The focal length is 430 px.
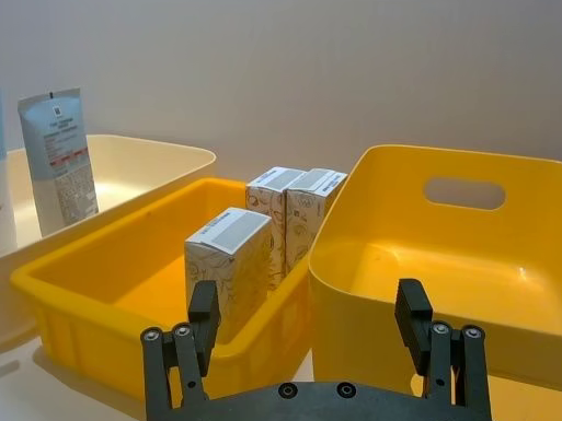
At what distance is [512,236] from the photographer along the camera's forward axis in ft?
1.436

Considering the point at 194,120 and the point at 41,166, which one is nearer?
the point at 41,166

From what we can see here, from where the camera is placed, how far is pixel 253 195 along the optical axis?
1.208 ft

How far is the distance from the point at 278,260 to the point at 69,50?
0.468m

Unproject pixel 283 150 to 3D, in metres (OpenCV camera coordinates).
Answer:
(0.003, -0.075, 0.535)

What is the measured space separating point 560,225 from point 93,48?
611mm

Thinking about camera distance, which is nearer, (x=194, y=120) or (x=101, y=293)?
(x=101, y=293)

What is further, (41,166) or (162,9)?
(162,9)

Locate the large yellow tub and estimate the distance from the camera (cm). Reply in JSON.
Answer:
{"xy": [543, 262], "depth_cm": 42.5}

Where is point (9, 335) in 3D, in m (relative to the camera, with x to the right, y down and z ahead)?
(-0.204, 0.094, 0.322)

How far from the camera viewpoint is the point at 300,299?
11.83 inches

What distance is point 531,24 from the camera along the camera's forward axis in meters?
0.389

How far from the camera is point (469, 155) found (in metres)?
0.430

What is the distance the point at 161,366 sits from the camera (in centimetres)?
14.0

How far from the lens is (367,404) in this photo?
11.5cm

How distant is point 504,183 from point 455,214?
0.186 feet

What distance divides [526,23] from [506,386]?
31.8 centimetres

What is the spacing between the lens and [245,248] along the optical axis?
27.6cm
